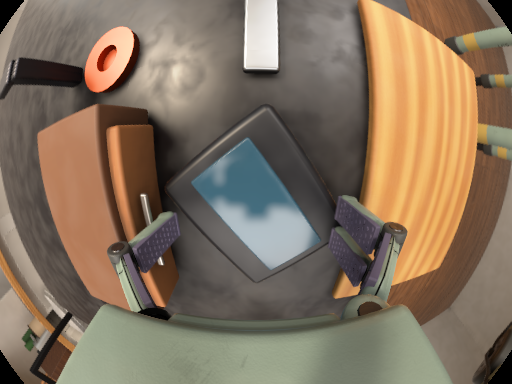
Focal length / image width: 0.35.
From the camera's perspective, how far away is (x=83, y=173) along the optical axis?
0.077m

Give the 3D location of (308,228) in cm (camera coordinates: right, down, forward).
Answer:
(3.9, 2.7, 12.9)

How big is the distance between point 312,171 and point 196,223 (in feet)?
0.303

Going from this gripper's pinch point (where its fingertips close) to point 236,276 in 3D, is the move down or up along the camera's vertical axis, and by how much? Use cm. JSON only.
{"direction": "down", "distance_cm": 6.5}

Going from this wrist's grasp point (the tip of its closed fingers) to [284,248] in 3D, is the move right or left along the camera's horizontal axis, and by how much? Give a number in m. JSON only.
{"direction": "right", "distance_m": 0.023}

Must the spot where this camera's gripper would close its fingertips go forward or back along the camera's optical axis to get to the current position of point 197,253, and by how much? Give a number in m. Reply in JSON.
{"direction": "forward", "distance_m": 0.036}

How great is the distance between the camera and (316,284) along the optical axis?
7.05 inches

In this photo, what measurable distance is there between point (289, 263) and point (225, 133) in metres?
0.114

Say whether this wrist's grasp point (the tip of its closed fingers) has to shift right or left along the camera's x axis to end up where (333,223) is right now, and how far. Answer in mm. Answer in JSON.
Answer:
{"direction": "right", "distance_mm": 61}

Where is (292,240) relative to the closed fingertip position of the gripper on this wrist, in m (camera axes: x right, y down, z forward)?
(0.029, 0.014, 0.003)

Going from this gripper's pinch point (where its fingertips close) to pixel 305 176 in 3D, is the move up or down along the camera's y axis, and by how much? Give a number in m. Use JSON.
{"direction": "up", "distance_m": 0.034}

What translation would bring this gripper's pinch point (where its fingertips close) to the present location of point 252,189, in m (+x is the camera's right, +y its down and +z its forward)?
(-0.001, -0.025, -0.009)

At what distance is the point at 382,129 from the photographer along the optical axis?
0.368ft

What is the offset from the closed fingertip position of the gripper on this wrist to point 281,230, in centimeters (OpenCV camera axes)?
(2.0, 0.5, 0.1)

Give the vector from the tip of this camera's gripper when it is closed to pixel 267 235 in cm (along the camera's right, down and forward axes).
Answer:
(1.0, 0.9, 0.2)

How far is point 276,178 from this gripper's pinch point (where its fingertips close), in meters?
0.037

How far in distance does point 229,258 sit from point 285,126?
0.360 feet

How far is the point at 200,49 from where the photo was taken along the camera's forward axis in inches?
4.18

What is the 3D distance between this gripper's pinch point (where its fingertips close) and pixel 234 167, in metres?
0.043

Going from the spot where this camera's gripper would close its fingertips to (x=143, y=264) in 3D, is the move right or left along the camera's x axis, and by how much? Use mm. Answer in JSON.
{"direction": "left", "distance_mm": 62}
